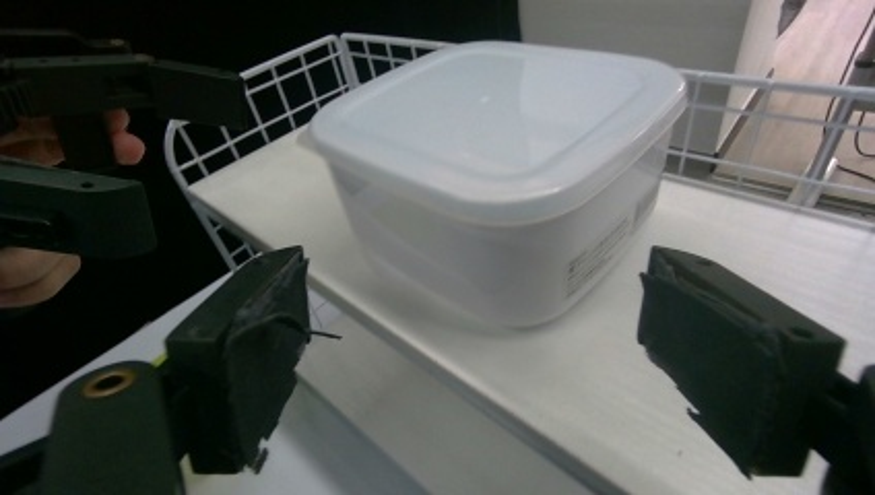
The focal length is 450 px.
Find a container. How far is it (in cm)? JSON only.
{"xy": [494, 149], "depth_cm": 14.8}
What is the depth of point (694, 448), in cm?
12.6
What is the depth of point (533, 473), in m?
0.30
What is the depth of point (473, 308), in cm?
16.5
